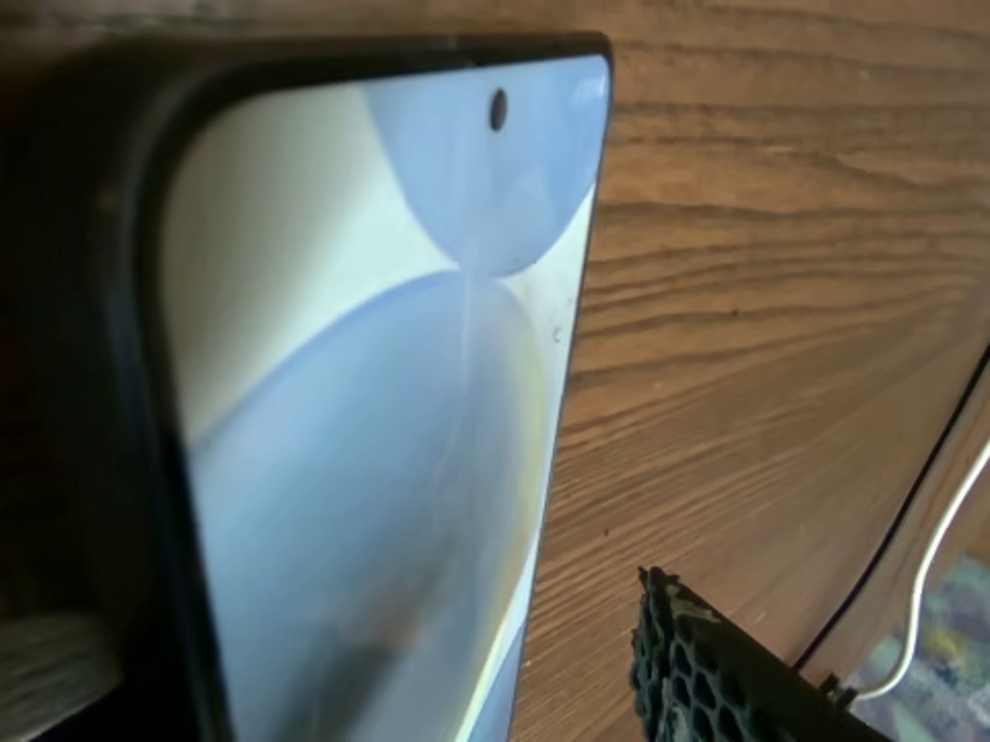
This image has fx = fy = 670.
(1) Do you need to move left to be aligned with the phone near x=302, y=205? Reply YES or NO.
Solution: YES
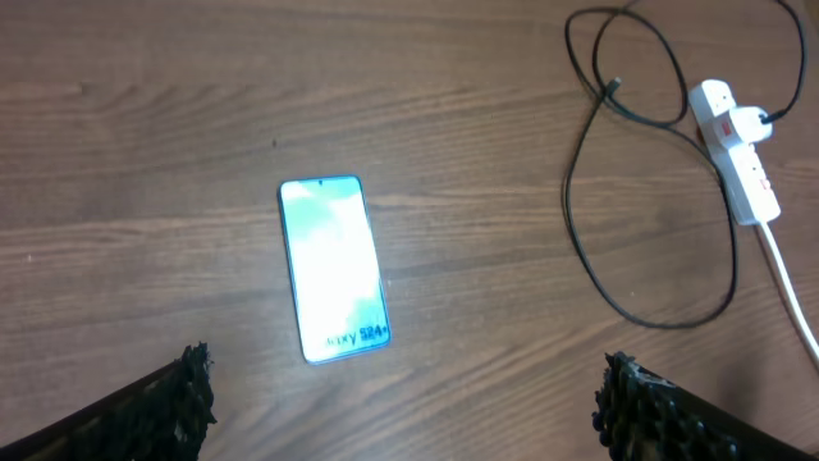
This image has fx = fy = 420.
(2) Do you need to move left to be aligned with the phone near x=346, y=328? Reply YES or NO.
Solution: YES
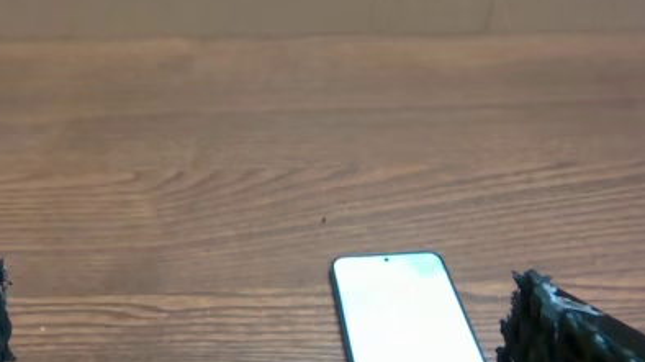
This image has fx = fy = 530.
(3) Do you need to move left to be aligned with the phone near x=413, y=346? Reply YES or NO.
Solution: NO
